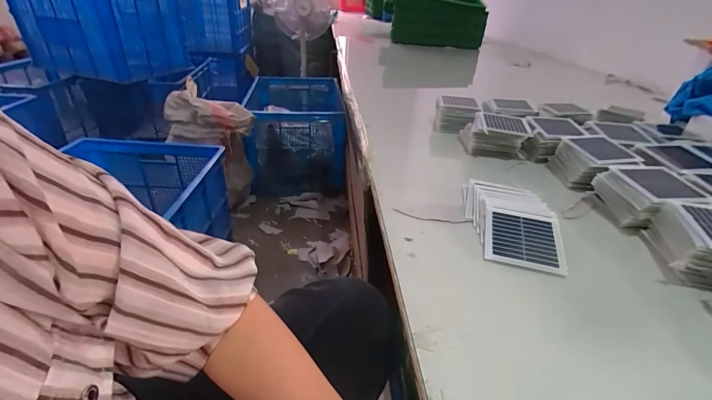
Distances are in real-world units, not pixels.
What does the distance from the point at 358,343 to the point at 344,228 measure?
53.28 inches

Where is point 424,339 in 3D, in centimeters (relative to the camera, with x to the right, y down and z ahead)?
(6.6, 13.4, 32.6)

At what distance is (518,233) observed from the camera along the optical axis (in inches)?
18.14

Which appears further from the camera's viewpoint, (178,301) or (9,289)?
(178,301)

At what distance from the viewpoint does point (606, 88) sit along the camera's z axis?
154.0 cm

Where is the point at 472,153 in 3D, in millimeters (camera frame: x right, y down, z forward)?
(242, -96, 708)

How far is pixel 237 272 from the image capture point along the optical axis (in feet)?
0.945

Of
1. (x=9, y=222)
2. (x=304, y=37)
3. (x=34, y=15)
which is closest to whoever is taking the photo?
(x=9, y=222)

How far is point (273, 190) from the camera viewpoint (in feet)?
6.573

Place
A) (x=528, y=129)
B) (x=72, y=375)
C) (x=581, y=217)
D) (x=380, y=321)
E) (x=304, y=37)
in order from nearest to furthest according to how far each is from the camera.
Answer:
(x=72, y=375) → (x=380, y=321) → (x=581, y=217) → (x=528, y=129) → (x=304, y=37)

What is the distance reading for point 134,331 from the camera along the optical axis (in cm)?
22.4

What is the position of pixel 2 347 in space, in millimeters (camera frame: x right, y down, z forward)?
(-180, 75, 174)

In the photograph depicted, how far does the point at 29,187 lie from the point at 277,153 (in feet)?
5.828

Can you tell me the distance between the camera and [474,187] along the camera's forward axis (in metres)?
0.549

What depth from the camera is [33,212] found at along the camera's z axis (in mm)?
178

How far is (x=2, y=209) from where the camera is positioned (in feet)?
0.530

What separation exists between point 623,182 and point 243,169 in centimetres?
145.4

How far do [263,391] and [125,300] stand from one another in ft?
0.366

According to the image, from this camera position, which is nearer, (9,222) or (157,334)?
(9,222)

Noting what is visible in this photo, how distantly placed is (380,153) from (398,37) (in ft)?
2.377

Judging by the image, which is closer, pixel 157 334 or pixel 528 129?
pixel 157 334

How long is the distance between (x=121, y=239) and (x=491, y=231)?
1.365ft

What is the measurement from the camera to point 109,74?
6.387ft
